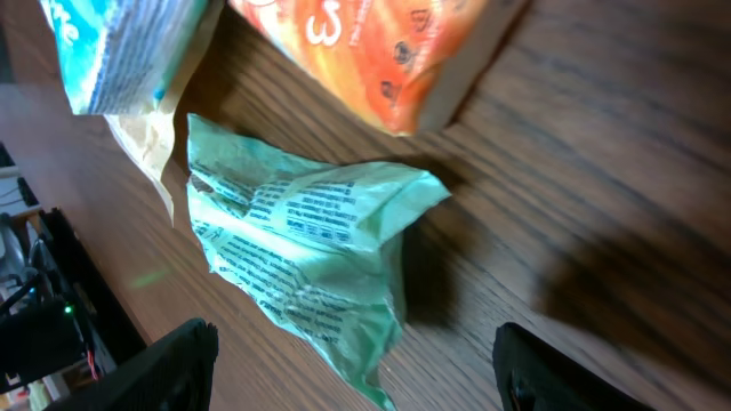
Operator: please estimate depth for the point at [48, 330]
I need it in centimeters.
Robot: 35.8 cm
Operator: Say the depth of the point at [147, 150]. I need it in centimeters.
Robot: 16.3 cm
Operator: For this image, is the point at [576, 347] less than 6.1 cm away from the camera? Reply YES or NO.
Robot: NO
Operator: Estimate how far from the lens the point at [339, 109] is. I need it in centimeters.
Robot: 12.9 cm
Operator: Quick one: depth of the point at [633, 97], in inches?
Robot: 3.0 in
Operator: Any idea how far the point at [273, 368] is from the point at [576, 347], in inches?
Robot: 6.4 in
